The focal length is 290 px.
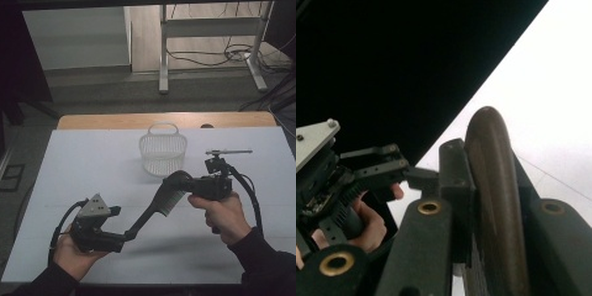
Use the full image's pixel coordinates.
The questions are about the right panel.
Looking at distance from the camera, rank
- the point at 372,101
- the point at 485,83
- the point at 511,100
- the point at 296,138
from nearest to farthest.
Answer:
the point at 296,138 < the point at 511,100 < the point at 485,83 < the point at 372,101

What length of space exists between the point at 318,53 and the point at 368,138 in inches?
13.79

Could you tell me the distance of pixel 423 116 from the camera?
3.873 ft

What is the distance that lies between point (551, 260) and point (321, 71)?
106.4 cm

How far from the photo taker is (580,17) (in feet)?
1.387

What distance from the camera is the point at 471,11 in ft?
3.630

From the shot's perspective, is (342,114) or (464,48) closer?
(342,114)

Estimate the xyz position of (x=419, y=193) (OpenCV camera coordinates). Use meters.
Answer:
(-0.040, 0.076, 0.478)

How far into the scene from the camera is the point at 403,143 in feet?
3.909

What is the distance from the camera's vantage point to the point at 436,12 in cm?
106.1

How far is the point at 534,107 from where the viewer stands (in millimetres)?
387

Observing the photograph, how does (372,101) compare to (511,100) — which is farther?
(372,101)

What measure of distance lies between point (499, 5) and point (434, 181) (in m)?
1.117

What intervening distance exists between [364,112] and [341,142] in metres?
0.147

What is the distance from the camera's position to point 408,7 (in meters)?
1.019

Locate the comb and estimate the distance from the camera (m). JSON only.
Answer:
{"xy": [497, 208], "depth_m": 0.072}

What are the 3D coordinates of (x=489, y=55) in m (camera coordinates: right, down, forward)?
(0.191, -0.389, 1.196)

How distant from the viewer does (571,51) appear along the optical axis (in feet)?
1.297
